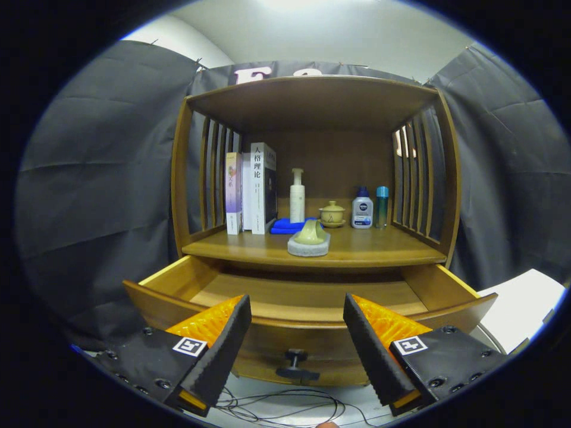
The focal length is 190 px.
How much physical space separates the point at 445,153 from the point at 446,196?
0.292ft

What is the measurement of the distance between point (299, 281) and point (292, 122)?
511mm

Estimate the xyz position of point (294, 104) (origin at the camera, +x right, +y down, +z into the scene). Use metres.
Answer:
(0.015, -0.307, 0.403)

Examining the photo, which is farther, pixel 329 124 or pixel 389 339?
pixel 329 124

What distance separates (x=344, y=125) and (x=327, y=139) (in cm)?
8.9

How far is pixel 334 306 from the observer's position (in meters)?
0.321

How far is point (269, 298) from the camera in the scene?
362mm

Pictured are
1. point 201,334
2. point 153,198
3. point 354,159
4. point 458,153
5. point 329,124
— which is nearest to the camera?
point 201,334

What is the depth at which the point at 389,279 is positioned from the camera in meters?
0.408

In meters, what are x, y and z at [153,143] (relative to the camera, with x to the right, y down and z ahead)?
(-0.696, -0.426, 0.774)

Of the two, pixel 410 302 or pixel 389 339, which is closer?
pixel 389 339

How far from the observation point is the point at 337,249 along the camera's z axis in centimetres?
35.7

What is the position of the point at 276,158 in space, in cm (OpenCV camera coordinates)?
(-3.4, -22.0, 64.8)

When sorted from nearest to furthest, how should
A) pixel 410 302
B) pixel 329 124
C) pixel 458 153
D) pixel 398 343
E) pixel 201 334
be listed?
pixel 398 343, pixel 201 334, pixel 458 153, pixel 410 302, pixel 329 124

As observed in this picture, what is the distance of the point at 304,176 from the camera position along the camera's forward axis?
2.093 feet

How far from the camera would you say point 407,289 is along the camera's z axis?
0.347 meters

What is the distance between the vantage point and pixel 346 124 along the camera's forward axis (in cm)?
52.4

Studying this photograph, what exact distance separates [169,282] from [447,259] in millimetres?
502

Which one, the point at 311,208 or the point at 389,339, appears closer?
the point at 389,339

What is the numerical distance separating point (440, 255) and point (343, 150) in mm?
481

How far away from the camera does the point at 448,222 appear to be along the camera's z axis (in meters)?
0.251

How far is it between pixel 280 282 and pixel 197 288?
19.3 centimetres

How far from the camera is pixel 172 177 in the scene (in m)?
0.340
